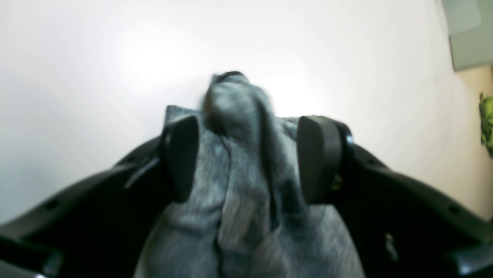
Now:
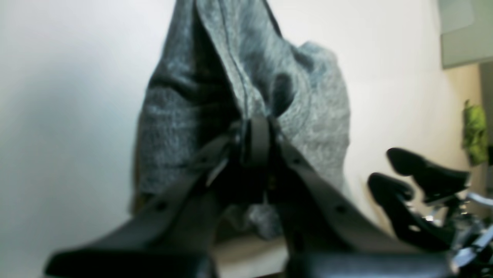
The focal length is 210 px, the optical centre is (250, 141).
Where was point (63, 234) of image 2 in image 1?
out of view
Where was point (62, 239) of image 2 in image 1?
out of view
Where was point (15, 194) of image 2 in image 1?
out of view
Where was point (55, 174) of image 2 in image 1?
out of view
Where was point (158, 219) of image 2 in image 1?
on the gripper
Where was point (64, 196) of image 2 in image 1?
out of view
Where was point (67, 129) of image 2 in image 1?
out of view
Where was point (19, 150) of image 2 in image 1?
out of view
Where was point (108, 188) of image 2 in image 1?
out of view
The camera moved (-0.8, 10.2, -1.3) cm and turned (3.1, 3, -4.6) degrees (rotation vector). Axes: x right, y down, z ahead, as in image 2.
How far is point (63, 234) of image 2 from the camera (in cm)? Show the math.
Match in image 1: out of view, so can't triangulate
Estimated depth ≈ 12.1 cm
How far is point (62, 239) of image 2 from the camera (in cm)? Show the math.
Match in image 1: out of view, so can't triangulate
Estimated depth ≈ 12.1 cm
